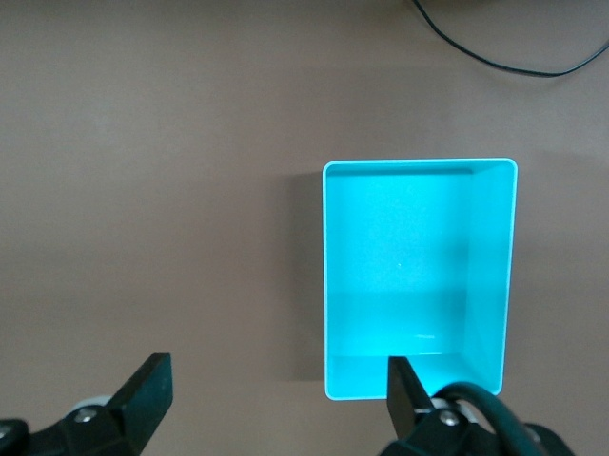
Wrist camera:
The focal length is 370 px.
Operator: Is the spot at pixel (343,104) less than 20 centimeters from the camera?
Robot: no
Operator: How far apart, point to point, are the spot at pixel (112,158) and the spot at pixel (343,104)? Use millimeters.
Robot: About 352 millimeters, straight-line.
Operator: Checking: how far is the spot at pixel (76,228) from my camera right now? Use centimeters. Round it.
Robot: Looks like 56 centimeters.
